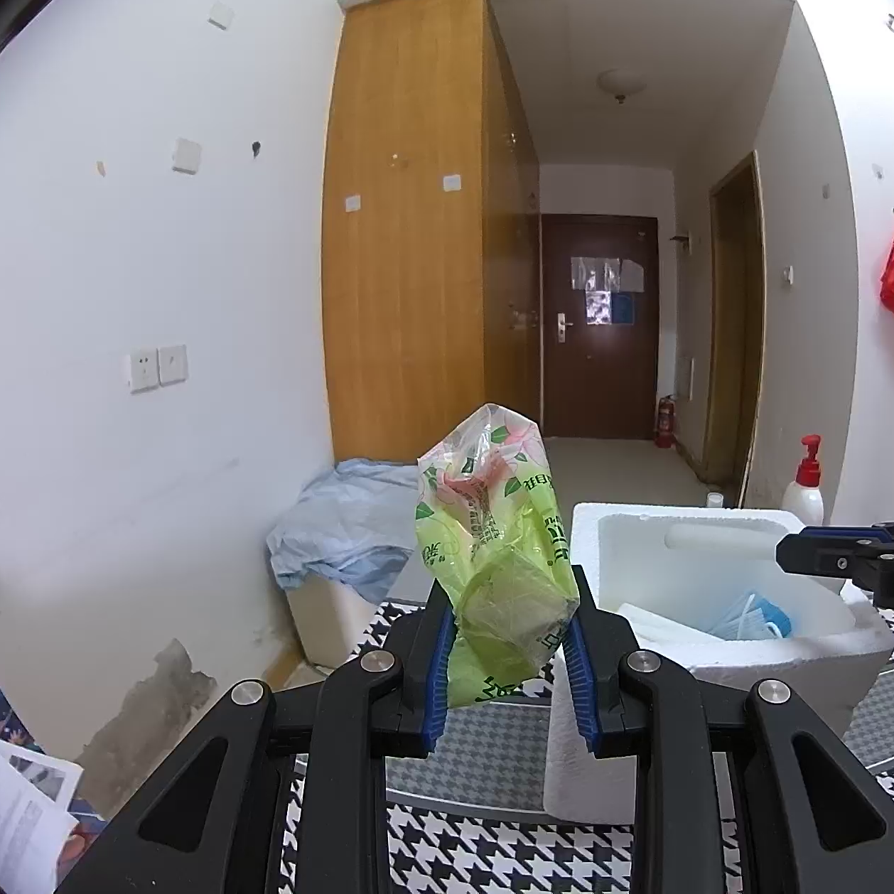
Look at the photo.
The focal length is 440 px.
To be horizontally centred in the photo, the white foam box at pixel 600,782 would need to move left.
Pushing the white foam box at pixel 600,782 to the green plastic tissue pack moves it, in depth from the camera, closer
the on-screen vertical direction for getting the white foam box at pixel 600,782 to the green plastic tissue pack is up
